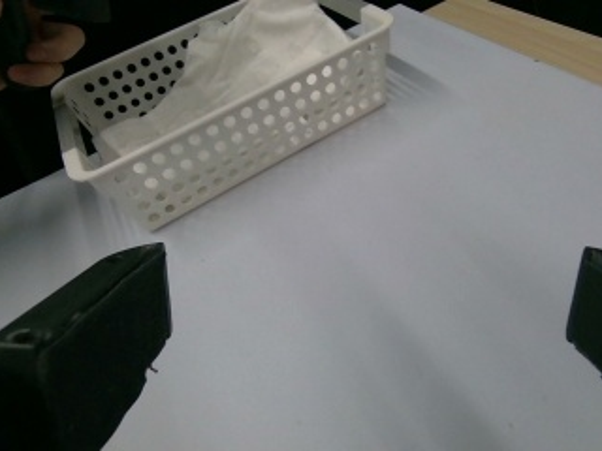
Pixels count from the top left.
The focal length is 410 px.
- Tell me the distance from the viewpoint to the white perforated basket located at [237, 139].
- approx. 31.5 centimetres
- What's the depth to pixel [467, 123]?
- approx. 32.8 centimetres
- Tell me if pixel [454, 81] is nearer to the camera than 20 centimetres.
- no
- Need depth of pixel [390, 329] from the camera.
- approx. 23.4 centimetres
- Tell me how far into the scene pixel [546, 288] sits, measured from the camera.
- approx. 22.4 centimetres
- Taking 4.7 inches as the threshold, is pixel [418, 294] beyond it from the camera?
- yes
